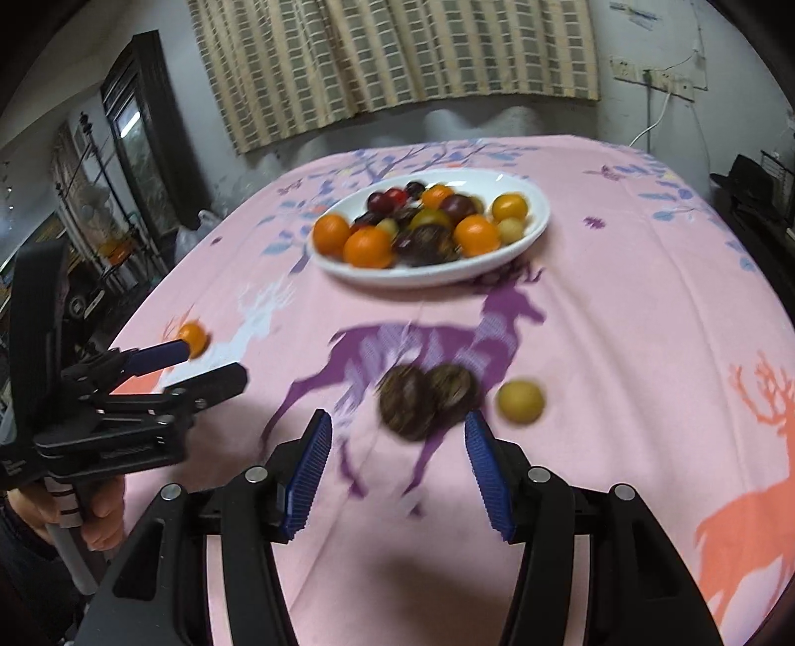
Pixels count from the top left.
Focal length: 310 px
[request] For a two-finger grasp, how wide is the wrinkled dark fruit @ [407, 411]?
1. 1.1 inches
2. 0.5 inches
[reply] 1
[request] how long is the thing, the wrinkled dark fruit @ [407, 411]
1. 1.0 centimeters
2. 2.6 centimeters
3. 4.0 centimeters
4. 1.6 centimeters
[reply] 3
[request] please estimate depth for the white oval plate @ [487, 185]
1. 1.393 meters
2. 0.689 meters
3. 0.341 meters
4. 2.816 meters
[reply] 3
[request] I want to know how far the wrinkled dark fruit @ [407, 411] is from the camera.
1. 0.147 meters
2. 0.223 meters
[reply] 1
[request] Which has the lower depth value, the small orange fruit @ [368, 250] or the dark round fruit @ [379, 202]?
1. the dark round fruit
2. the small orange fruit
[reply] 2
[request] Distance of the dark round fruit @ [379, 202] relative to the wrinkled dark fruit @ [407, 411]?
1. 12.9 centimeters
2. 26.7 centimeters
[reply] 2
